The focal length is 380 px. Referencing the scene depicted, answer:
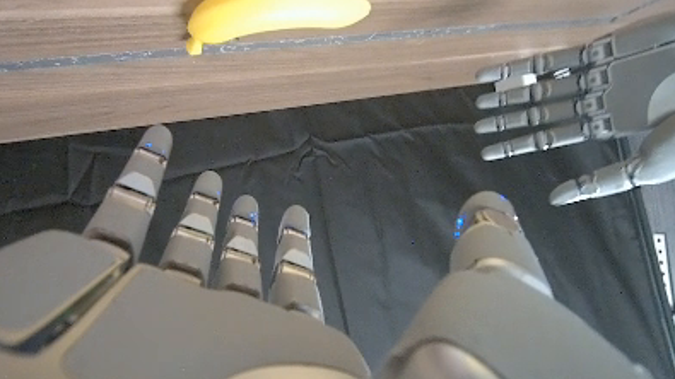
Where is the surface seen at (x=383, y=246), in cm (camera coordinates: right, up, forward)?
(8.2, -10.2, 74.5)

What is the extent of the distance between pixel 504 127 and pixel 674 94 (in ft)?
0.411

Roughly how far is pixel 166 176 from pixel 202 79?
0.686 ft

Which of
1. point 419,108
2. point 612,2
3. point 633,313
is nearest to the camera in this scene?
point 612,2

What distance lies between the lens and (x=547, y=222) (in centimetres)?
90.3

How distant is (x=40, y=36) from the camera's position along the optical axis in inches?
10.82

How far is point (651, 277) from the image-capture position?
1005 mm

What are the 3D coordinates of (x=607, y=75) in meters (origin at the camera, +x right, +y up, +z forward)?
(0.237, 0.093, 0.390)

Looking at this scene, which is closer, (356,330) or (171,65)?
(171,65)

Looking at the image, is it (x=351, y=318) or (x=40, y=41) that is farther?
(x=351, y=318)

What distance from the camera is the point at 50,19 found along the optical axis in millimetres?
261

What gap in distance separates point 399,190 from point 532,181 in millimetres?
322

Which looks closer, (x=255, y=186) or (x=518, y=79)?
(x=518, y=79)

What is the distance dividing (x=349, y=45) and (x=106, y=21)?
275 millimetres

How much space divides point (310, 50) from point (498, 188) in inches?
22.14

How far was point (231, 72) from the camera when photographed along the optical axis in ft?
1.503

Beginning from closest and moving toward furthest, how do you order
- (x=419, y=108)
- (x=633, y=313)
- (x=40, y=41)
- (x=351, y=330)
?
(x=40, y=41)
(x=351, y=330)
(x=419, y=108)
(x=633, y=313)

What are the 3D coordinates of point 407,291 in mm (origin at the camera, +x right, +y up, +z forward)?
(129, -182, 758)

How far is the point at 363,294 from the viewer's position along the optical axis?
72.1 cm

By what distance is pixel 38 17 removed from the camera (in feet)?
0.836

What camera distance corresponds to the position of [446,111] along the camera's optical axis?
0.824m

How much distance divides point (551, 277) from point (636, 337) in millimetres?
269

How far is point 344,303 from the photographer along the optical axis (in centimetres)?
70.5
